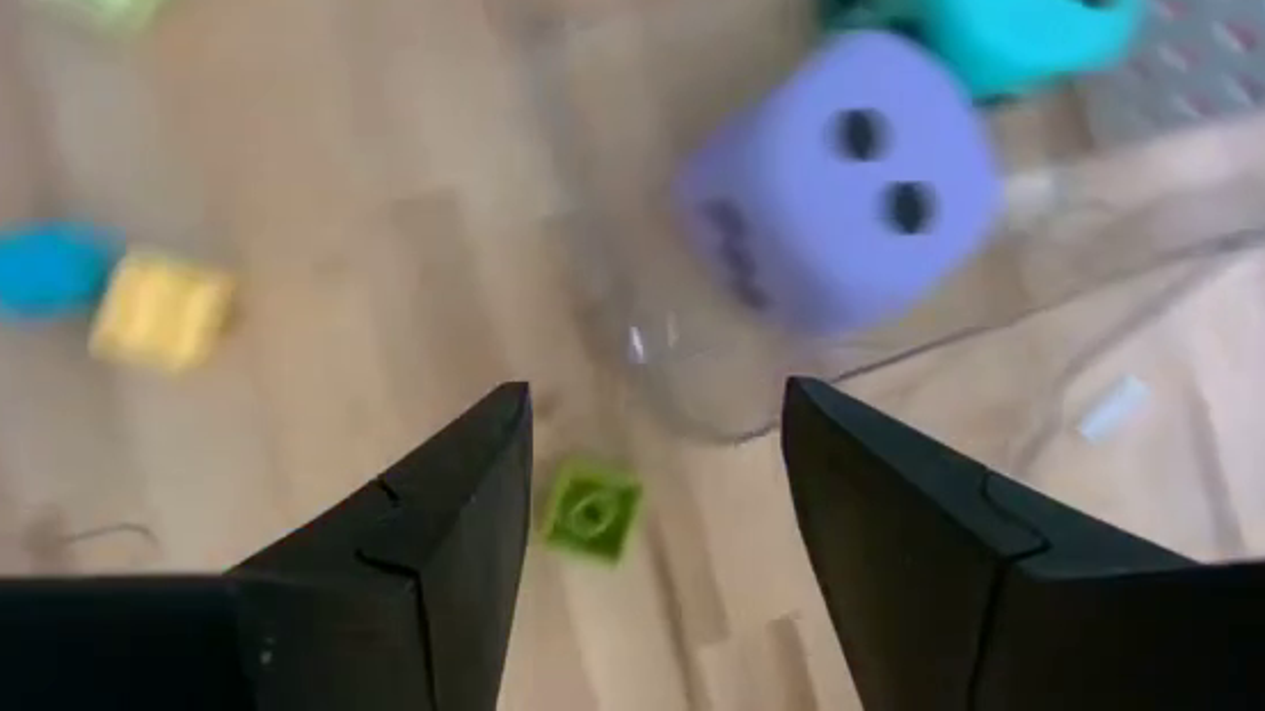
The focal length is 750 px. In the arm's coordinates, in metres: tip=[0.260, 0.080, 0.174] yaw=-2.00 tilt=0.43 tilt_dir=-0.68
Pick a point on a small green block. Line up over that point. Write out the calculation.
Small green block: at (593, 510)
Where the gripper would land: (577, 370)
Offset right in the image: about 0.005 m
Offset up in the image: about -0.050 m
Image right, in the arm's axes = (cos(yaw), sin(yaw)) = (cos(-2.00), sin(-2.00)) = (-0.416, -0.909)
Image up, in the arm's axes = (-sin(yaw), cos(yaw)) = (0.909, -0.416)
Move = offset right * image right + offset up * image up = 0.005 * (-0.416, -0.909) + (-0.050) * (0.909, -0.416) = (-0.048, 0.016) m
New position = tip + move = (0.260, 0.080) + (-0.048, 0.016) = (0.212, 0.096) m
Length of the move = sqrt((-0.048)^2 + 0.016^2) = 0.051 m
Lined up before the move (within 0.02 m)? 0.051 >= 0.02, so no
